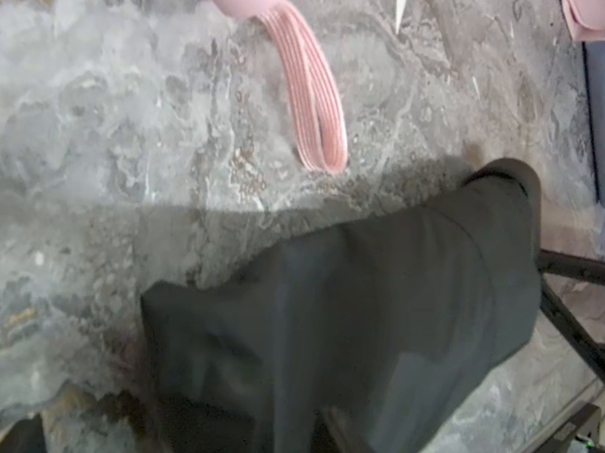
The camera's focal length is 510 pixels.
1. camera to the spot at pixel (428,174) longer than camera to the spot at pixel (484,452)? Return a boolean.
false
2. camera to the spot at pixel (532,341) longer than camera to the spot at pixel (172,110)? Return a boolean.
true
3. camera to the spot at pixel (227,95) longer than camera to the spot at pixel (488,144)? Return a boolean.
false
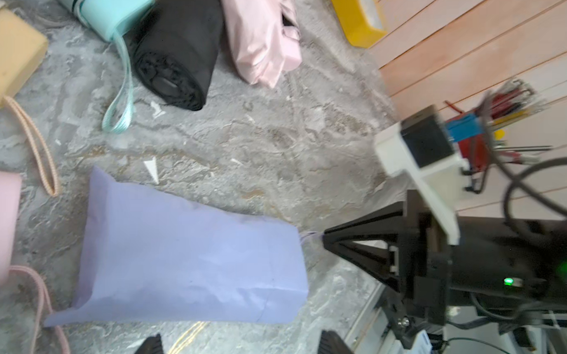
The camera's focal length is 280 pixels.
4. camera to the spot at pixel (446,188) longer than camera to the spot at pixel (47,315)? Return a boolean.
true
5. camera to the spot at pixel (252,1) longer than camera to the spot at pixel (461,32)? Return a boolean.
false
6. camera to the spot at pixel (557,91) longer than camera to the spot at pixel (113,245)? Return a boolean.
true
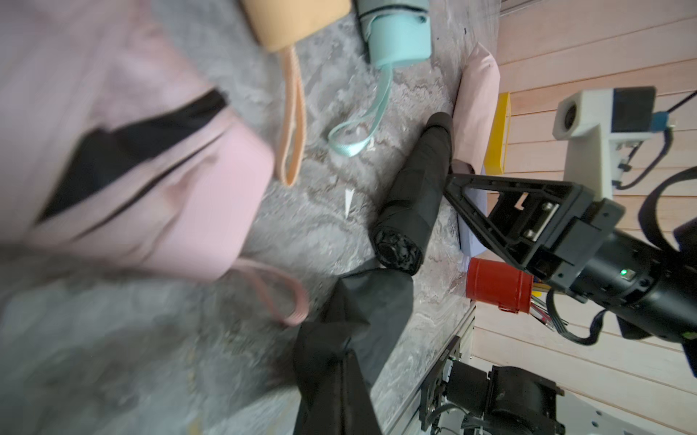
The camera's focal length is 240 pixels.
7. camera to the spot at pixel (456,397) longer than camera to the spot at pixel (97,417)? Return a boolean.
true
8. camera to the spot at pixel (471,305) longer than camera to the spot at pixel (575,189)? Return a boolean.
true
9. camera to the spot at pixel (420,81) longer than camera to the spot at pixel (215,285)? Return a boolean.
true
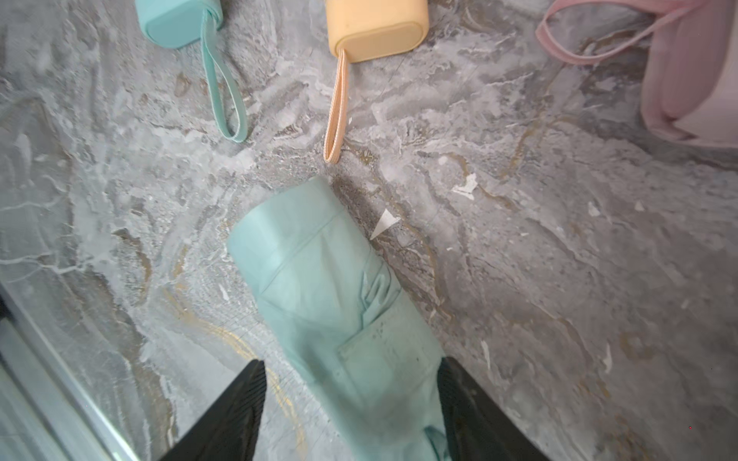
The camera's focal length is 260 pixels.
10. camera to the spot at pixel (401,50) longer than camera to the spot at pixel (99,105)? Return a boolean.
false
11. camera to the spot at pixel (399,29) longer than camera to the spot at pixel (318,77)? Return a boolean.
false
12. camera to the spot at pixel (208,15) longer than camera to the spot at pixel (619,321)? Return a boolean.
true
